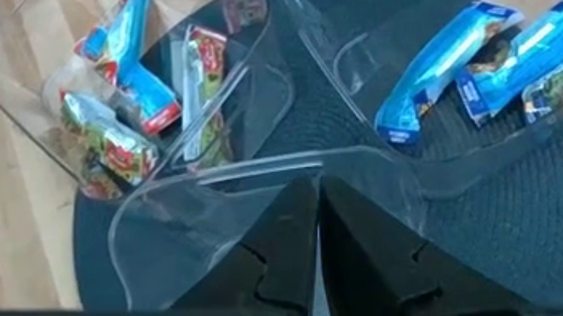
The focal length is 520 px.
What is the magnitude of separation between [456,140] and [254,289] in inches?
12.58

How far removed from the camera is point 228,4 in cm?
45.5

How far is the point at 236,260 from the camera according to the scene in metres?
0.071

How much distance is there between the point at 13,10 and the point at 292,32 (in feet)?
1.054

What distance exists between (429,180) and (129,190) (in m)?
0.222

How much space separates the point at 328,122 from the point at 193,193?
0.419ft

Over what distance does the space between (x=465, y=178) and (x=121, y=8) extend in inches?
12.46

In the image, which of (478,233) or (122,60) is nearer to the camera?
(478,233)

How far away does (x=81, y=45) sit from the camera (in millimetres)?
479

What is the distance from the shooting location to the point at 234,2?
452mm

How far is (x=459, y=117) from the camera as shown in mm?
360

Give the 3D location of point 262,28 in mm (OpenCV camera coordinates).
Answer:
(-16, -110, 436)

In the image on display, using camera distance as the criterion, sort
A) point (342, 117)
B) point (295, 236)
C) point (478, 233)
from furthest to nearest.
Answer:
1. point (342, 117)
2. point (478, 233)
3. point (295, 236)

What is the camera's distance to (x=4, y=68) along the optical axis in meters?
0.515

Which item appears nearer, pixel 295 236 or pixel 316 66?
pixel 295 236

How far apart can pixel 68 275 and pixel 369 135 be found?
0.255m

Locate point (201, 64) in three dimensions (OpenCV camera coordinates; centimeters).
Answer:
(-6.3, -7.4, 40.8)

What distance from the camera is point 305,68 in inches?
16.24

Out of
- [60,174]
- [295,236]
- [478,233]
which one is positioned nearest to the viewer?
[295,236]

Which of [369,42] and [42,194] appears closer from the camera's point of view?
[369,42]

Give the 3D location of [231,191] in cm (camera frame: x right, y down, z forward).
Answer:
(-3.0, 1.9, 31.3)

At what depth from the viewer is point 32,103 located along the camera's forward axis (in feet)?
1.592

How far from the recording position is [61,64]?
0.493 metres
